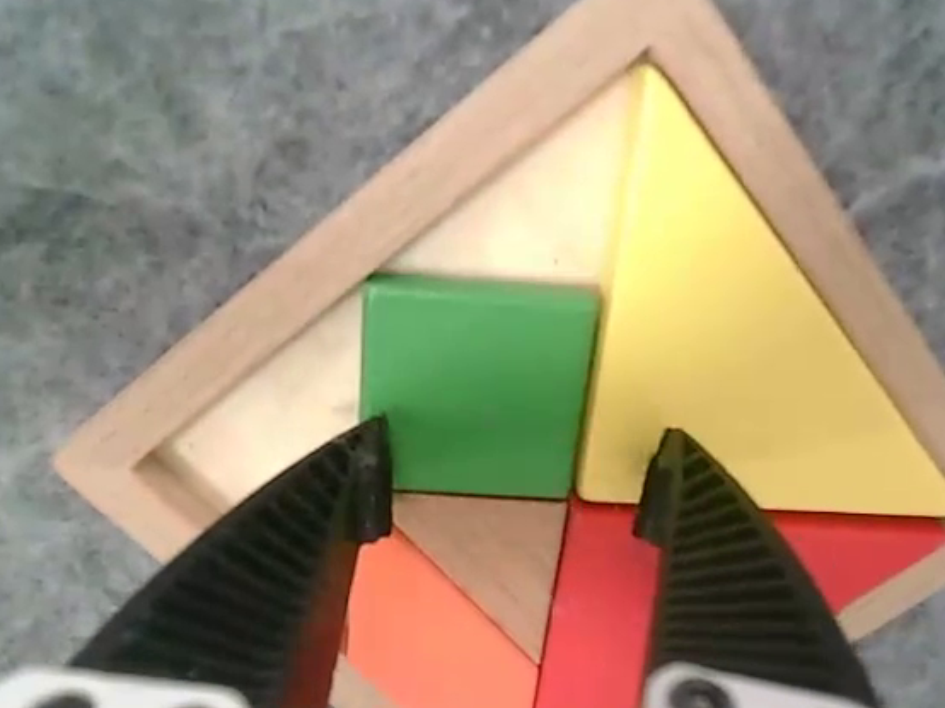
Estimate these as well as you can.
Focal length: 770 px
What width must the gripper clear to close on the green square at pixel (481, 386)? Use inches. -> I'd estimate 1.5 inches.
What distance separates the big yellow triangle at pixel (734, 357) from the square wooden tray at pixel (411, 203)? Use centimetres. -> The distance is about 5.8 centimetres.
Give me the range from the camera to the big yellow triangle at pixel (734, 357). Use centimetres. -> About 12.7 centimetres from the camera.
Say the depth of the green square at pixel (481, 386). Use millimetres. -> Around 127 millimetres.
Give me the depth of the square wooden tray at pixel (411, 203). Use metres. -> Roughly 0.118 metres from the viewpoint.
